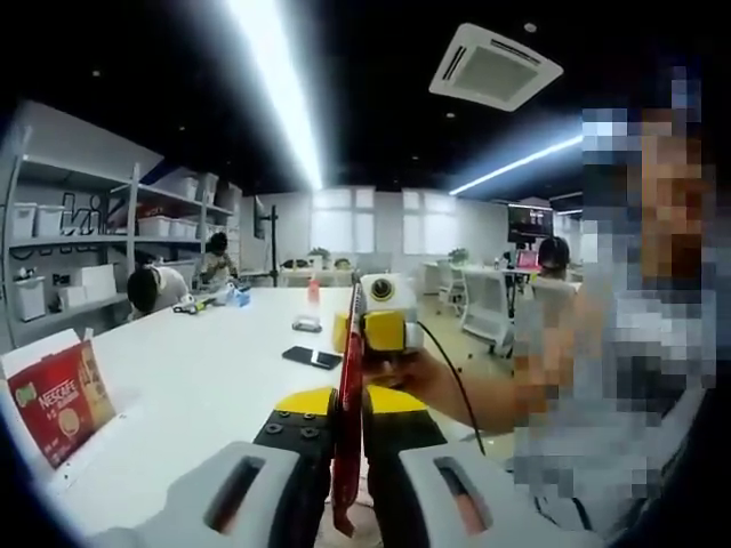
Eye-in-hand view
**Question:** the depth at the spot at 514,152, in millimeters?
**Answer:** 2705

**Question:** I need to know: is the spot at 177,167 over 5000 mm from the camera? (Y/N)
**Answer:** N

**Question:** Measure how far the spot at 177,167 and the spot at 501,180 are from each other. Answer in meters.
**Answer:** 5.944

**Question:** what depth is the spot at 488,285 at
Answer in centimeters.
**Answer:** 160.9

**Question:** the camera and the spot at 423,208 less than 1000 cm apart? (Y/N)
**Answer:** Y

